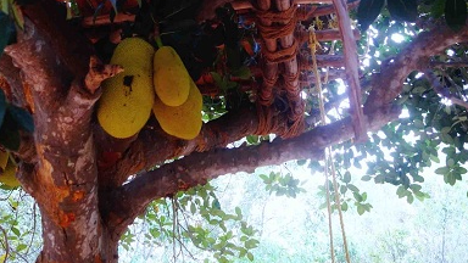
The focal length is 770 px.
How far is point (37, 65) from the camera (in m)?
2.771
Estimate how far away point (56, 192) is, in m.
3.200
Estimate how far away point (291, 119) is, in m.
4.279
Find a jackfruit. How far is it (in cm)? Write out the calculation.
Location: (128, 90)
Edges: (118, 136), (139, 38)
Apparent size = √((139 - 118)² + (136 - 38)²) = 100 px
True size ≈ 39.4 cm
Depth = focal length · true size / apparent size = 770 · 39.4 / 100 = 303.4 cm
